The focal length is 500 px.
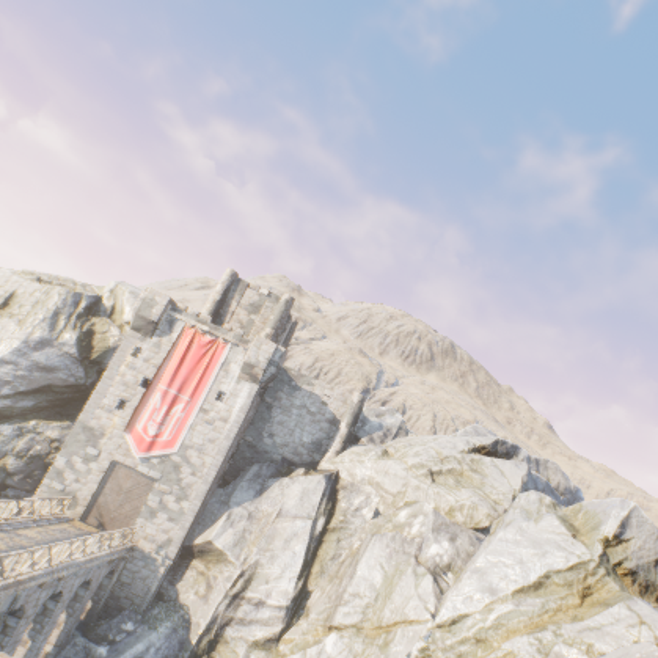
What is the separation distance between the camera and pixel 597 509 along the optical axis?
72.3 feet

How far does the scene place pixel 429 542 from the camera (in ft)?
78.3

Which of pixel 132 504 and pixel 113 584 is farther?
pixel 132 504

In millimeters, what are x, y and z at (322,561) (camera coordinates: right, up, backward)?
(-318, -13861, -28274)

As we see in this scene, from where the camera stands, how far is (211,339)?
34.1m

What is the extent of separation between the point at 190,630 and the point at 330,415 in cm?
1581

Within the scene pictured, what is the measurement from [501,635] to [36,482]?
2921 cm

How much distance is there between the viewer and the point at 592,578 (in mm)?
18971

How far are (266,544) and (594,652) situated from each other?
19224 mm

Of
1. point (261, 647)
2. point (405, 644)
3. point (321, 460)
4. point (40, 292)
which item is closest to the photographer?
point (405, 644)

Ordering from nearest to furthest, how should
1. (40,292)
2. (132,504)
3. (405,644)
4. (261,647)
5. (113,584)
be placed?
(405,644) < (261,647) < (113,584) < (132,504) < (40,292)

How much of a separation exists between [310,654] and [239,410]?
50.8 feet

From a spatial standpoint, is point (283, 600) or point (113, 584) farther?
point (113, 584)

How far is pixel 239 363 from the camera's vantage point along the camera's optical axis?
3391 cm

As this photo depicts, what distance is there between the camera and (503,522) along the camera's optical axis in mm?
23577

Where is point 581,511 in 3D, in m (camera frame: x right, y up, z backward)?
(12.83, -9.29, -23.05)

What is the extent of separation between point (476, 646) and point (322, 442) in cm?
1879

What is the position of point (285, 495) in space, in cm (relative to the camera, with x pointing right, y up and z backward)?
(-274, -1103, -3202)

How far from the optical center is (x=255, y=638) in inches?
999

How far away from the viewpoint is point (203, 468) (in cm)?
3178

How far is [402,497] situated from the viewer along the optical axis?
29476 mm

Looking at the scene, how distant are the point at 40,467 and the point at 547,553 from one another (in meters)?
30.6

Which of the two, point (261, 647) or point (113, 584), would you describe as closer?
point (261, 647)
